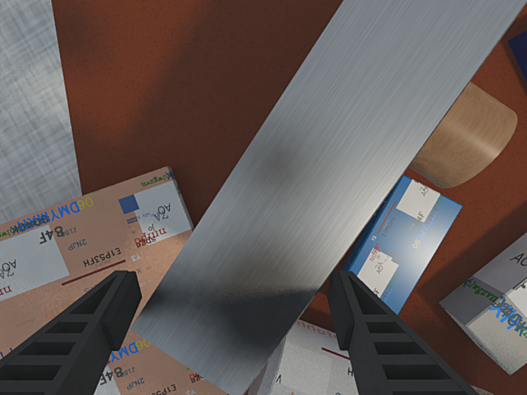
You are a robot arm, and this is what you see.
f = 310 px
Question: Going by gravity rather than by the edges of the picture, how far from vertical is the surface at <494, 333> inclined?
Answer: 90°

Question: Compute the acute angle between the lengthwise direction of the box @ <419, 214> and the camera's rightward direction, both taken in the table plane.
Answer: 63°

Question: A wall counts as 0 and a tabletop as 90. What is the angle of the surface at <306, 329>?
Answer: 3°

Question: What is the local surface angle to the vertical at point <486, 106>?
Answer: 62°

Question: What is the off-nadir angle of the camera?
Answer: 6°

